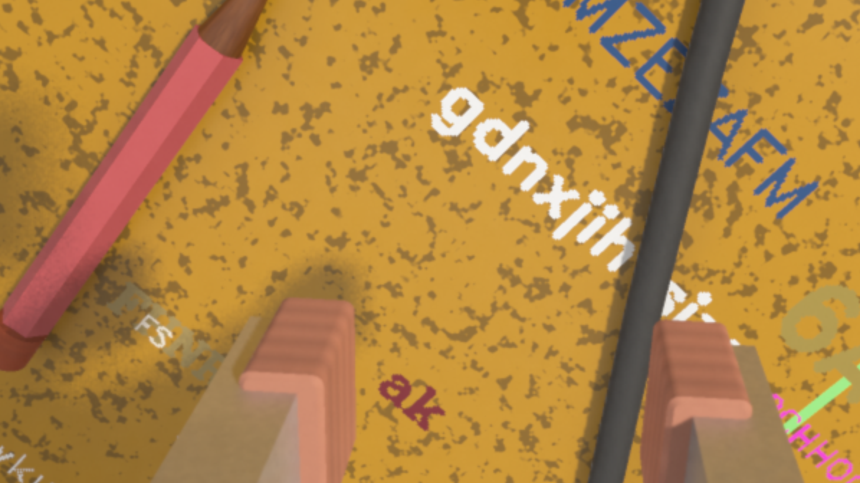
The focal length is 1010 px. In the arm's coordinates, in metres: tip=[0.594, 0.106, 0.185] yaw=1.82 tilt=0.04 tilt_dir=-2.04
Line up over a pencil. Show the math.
Pencil: at (130, 170)
Spot straight below the gripper: (540, 132)
Error right in the image: about -0.071 m
Error up in the image: about -0.009 m
Image right, in the arm's axes = (cos(yaw), sin(yaw)) = (cos(1.82), sin(1.82)) = (-0.247, 0.969)
Image up, in the arm's axes = (-sin(yaw), cos(yaw)) = (-0.969, -0.247)
Move = error right * image right + error up * image up = -0.071 * (-0.247, 0.969) + (-0.009) * (-0.969, -0.247) = (0.026, -0.067) m
Target = tip + move = (0.594, 0.106) + (0.026, -0.067) = (0.620, 0.039) m
Distance to move = sqrt(0.026^2 + (-0.067)^2) = 0.072 m
Already lined up (within 0.02 m)? 0.072 >= 0.02, so no
